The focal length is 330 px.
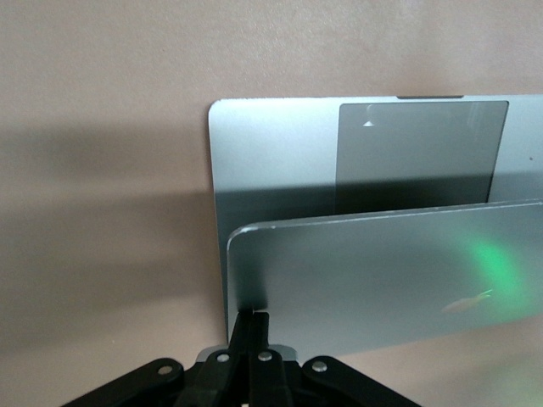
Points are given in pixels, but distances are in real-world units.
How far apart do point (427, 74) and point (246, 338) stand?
0.209 m

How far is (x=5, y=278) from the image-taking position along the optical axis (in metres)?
0.208

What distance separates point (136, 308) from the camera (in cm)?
23.6

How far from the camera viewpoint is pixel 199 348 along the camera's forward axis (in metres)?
0.260

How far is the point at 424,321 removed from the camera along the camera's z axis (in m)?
0.210

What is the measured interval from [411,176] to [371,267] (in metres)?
0.109

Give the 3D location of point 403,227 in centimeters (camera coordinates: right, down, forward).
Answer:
(6.3, 1.0, 16.0)

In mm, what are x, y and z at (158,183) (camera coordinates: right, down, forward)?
(-74, -15, 210)

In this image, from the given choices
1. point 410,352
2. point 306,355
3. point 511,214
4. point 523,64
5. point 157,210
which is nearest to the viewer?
point 511,214

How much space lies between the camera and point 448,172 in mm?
253

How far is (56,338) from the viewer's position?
0.230m

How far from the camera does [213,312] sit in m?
0.252

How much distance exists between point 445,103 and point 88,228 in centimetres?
25.8

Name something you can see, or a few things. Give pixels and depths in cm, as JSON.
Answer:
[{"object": "lid", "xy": [382, 271], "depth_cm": 17.3}]

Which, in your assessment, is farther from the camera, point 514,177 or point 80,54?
point 514,177

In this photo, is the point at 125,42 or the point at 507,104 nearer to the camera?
the point at 125,42

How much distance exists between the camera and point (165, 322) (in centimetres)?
24.5

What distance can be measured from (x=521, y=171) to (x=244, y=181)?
0.229m
